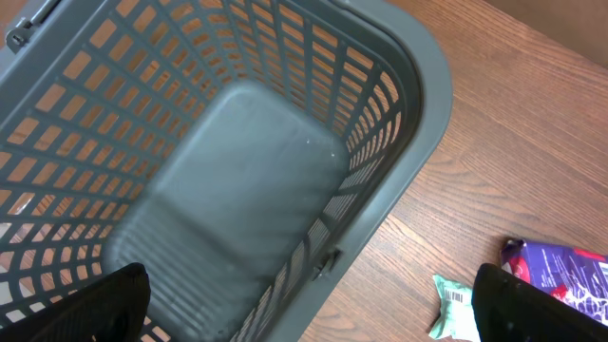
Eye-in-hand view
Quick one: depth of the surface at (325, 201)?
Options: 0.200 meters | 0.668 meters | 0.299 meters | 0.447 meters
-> 0.447 meters
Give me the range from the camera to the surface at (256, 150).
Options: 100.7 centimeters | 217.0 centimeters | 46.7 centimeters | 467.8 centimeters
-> 46.7 centimeters
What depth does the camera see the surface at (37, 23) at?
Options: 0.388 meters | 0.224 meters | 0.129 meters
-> 0.224 meters
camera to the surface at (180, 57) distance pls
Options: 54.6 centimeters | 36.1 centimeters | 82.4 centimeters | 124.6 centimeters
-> 36.1 centimeters
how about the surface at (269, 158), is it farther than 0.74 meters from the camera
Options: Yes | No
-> No
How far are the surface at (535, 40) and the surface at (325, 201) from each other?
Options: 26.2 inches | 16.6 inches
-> 16.6 inches
